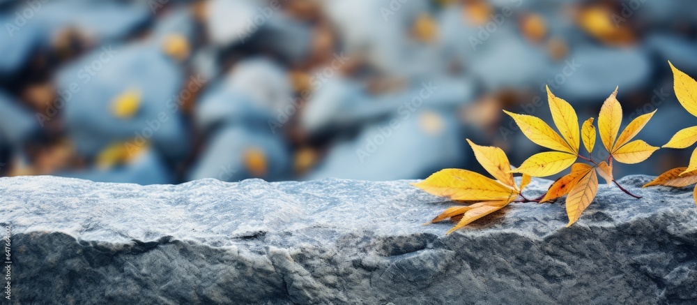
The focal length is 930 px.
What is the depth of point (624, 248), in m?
0.548
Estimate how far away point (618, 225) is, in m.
0.551
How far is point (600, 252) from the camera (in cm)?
54.9
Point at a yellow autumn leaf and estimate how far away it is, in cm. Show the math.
Pixel: (463, 186)
Edges: (412, 183), (514, 191)
Apparent span = sqrt((514 - 412)^2 + (191 - 183)^2) = 102 px
Physical span: about 6.5 cm
Depth = focal length * physical span / apparent span = 930 * 6.5 / 102 = 59.3 cm
